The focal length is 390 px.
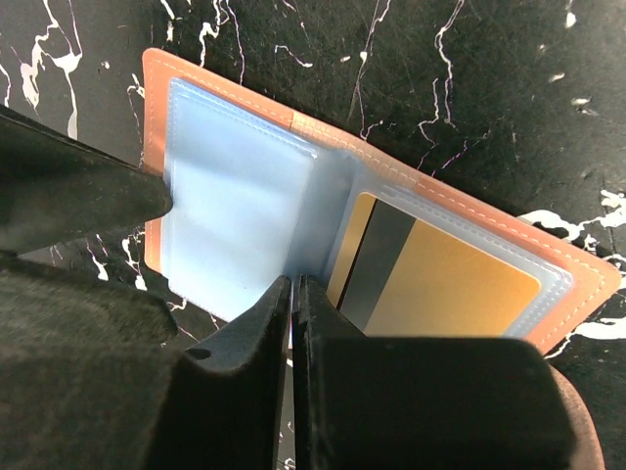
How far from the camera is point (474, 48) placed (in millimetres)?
93

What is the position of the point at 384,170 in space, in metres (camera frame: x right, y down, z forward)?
(0.021, -0.020, 0.115)

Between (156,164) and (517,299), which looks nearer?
(517,299)

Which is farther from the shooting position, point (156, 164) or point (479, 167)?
point (156, 164)

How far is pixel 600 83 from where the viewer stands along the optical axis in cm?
8.5

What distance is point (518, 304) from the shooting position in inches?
4.39

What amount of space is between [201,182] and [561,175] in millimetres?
113

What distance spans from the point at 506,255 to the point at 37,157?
0.15 meters

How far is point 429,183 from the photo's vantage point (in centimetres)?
11.2

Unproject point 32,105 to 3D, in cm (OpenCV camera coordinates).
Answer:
(-13.5, -6.4, 18.2)

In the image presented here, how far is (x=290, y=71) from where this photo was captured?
0.12 metres

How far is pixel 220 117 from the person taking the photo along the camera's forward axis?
0.412 ft

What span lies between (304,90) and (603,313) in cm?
10.9

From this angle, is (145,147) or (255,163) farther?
(145,147)

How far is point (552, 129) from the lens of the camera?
0.09 m

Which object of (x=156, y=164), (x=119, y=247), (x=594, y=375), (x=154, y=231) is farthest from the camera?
(x=119, y=247)

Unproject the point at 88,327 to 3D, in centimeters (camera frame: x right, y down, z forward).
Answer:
(-4.7, 1.9, 8.0)

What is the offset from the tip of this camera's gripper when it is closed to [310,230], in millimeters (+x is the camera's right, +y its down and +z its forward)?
(7, -19, -18)

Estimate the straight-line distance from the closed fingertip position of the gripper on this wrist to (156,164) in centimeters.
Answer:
7.2

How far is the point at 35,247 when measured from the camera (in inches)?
5.48

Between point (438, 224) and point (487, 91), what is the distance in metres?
0.04

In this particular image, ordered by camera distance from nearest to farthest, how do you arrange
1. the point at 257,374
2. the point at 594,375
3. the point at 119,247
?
1. the point at 257,374
2. the point at 594,375
3. the point at 119,247

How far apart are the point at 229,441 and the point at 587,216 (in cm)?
10.0

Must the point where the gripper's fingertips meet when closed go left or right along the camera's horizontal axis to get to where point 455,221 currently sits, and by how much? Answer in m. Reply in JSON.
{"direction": "right", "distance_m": 0.049}

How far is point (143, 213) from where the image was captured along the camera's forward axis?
14.7 centimetres

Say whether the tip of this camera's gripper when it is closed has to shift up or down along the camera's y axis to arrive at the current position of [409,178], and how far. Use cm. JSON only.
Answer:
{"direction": "up", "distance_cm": 3.4}

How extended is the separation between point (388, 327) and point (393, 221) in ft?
0.13
